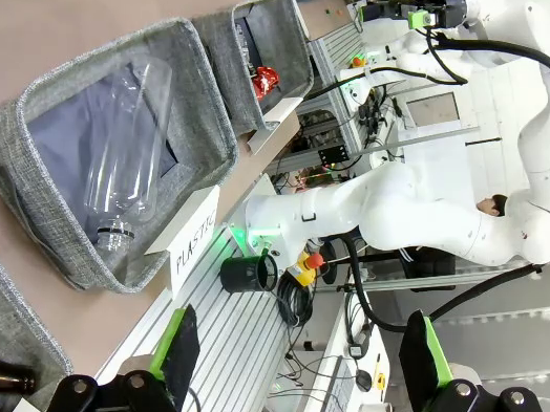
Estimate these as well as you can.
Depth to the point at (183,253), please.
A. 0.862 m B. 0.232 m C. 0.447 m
C
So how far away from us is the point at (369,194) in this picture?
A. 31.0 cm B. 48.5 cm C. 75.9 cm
C
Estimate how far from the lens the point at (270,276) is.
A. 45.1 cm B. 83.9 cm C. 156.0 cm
B
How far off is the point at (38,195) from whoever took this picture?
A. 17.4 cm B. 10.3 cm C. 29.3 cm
C
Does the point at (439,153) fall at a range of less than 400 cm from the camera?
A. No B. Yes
B
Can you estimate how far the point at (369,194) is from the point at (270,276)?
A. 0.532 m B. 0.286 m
B
